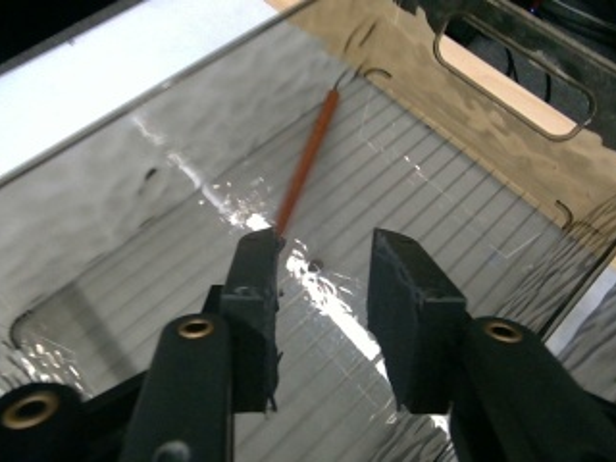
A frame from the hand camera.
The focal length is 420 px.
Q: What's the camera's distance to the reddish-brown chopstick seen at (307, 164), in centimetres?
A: 23.4 centimetres.
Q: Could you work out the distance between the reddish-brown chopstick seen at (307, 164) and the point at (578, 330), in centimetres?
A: 15.5 centimetres.
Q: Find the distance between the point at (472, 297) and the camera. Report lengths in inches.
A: 8.0 inches.
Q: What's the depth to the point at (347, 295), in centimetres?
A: 20.2 centimetres.
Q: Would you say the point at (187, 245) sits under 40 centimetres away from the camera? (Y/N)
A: Y.
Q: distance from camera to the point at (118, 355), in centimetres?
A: 18.3 centimetres.
